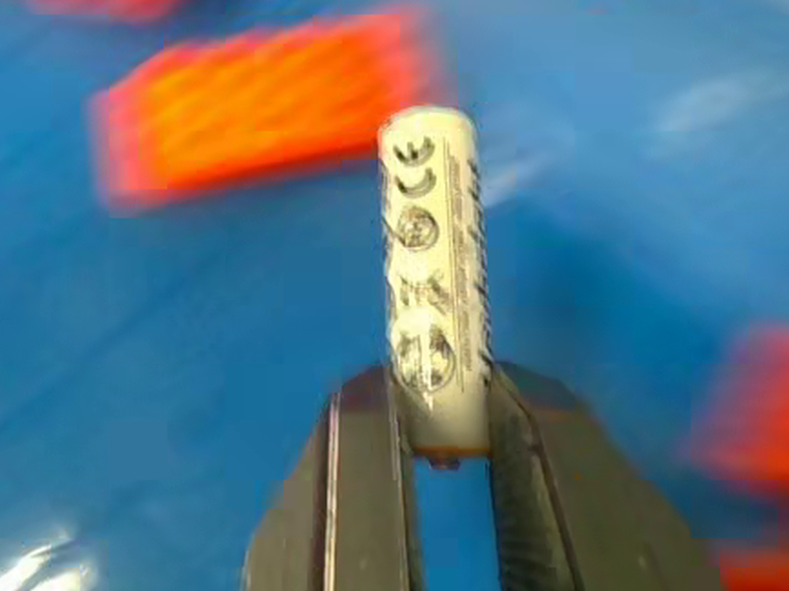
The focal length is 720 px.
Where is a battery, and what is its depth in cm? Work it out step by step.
Location: (433, 208)
Edges: (426, 108), (446, 462)
Size in pixels = √((446 − 426)² + (462 − 108)²) = 355 px
Real size ≈ 5.1 cm
Distance from the camera = focal length × real size / size in pixels = 720 × 5.1 / 355 = 10.3 cm
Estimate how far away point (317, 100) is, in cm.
15.2
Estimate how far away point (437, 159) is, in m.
0.10
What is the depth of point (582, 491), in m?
0.07
